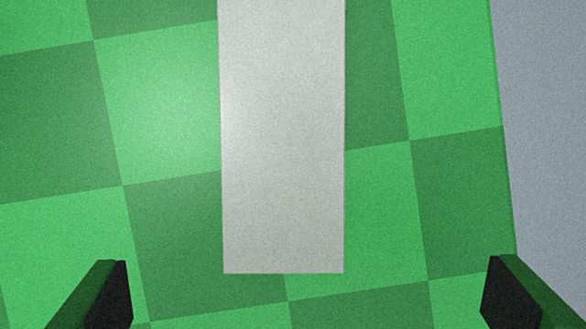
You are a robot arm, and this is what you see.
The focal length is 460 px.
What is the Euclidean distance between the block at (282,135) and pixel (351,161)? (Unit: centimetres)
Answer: 3 cm.
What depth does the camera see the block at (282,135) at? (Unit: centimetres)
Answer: 12 cm.
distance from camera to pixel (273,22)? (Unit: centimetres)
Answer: 12 cm.
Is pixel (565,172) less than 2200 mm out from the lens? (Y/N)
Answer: Y.
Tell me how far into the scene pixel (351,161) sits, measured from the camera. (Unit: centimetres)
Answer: 15 cm.
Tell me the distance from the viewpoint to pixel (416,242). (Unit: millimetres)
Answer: 149 mm.
